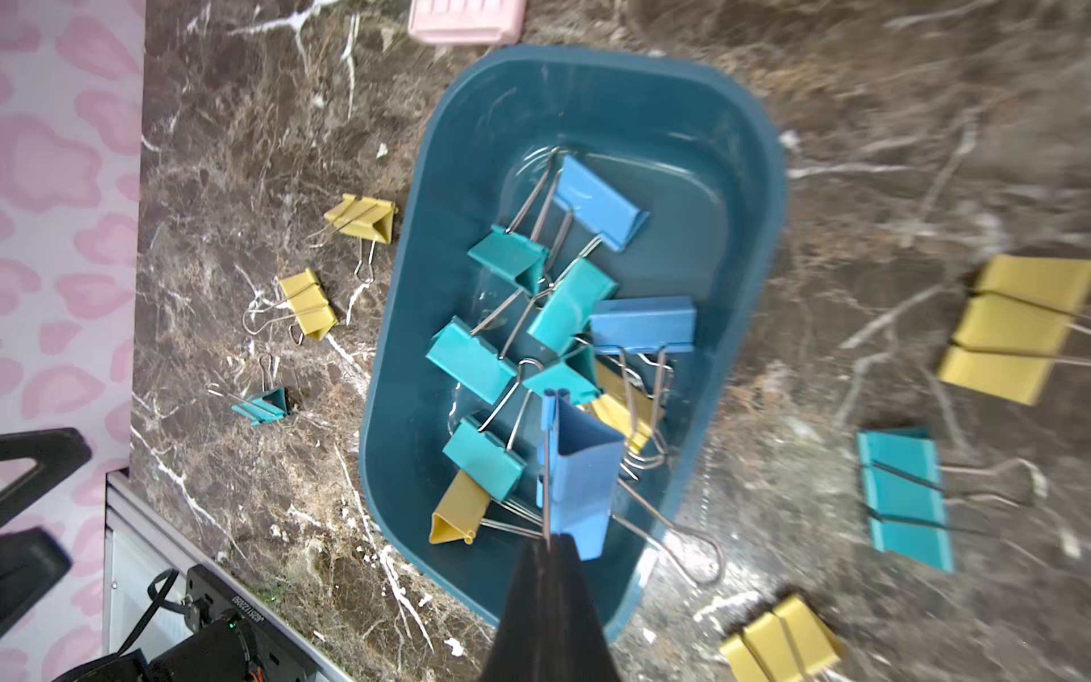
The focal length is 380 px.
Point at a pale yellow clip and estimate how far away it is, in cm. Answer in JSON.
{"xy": [304, 296], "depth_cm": 31.3}
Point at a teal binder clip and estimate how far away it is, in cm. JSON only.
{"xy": [570, 375], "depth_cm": 19.9}
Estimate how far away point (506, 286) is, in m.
0.249
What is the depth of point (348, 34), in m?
0.297
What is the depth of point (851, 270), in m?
0.178
